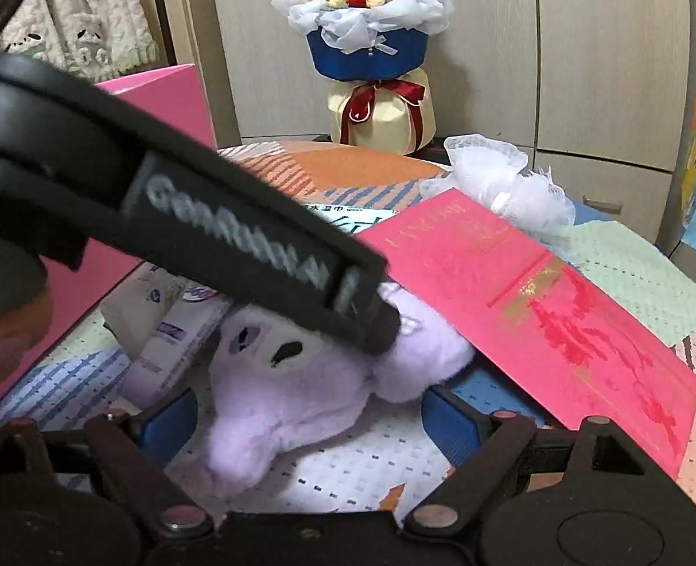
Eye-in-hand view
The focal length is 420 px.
Prompt: Tell me the distance between the camera and point (367, 111).
Response: 68.8 cm.

Prompt: Would point (454, 360) be farther from the viewpoint than point (115, 283)?
Response: No.

Prompt: How distant is point (115, 283) from point (454, 360)?
Response: 21.3 cm.

Prompt: Distance from camera: which is greater, point (494, 219) or point (272, 290)?
Response: Point (494, 219).

Prompt: Estimate how far from the lens point (478, 178) is.
Response: 23.4 cm.

